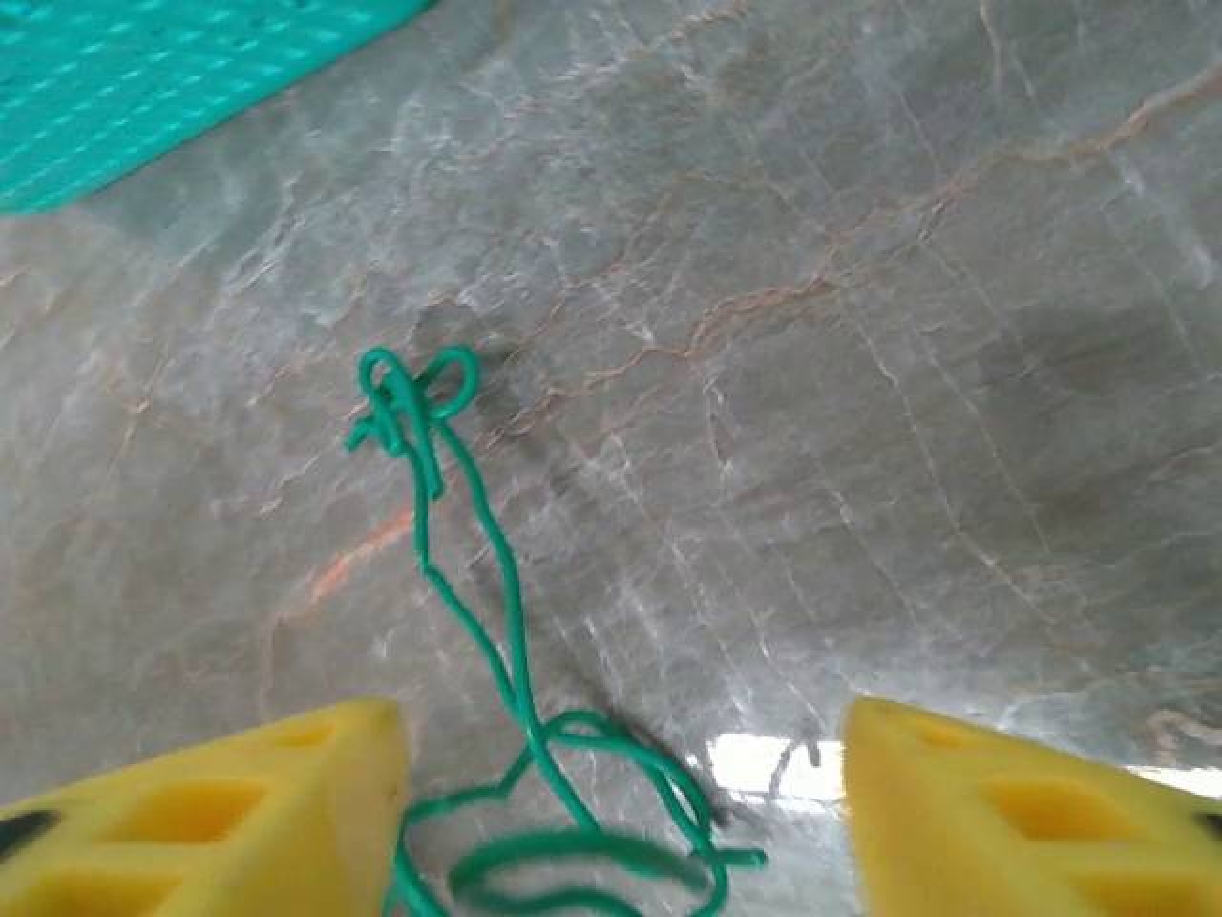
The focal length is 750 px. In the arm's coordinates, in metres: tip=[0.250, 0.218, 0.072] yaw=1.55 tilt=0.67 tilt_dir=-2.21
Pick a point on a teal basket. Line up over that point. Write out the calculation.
Teal basket: at (107, 81)
Where the gripper would land: (781, 618)
Offset right in the image ≈ -0.132 m
Offset up in the image ≈ 0.108 m
Image right, in the arm's axes = (cos(yaw), sin(yaw)) = (cos(1.55), sin(1.55)) = (0.021, 1.000)
Image up, in the arm's axes = (-sin(yaw), cos(yaw)) = (-1.000, 0.021)
Move = offset right × image right + offset up × image up = -0.132 × (0.021, 1.000) + 0.108 × (-1.000, 0.021) = (-0.111, -0.130) m
Goal = tip + move = (0.250, 0.218) + (-0.111, -0.130) = (0.139, 0.088) m
Length of the move = √((-0.111)² + (-0.130)²) = 0.171 m
Lined up before the move (within 0.02 m)? 0.171 ≥ 0.02, so no
